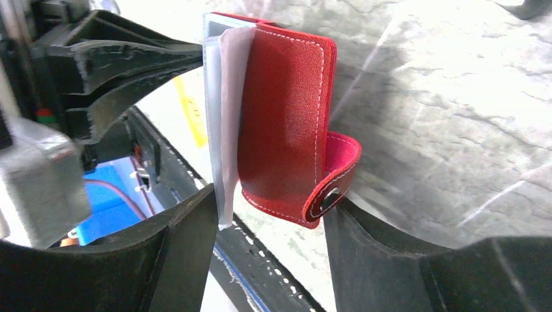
- distance from camera to the spot at pixel x=124, y=14: 0.37 meters
- the spot at pixel x=481, y=32 depth: 0.10 meters
- far object the spot at pixel x=234, y=158 vs the spot at pixel x=488, y=165: the spot at pixel x=234, y=158
- estimated depth of the spot at pixel x=197, y=84: 0.26 meters
